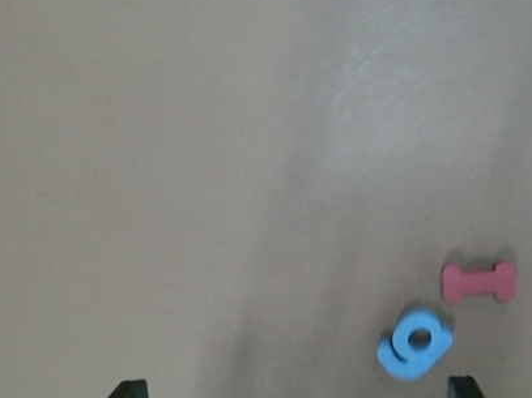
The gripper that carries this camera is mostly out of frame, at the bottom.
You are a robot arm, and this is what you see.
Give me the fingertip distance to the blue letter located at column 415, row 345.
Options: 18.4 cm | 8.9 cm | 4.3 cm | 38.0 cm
8.9 cm
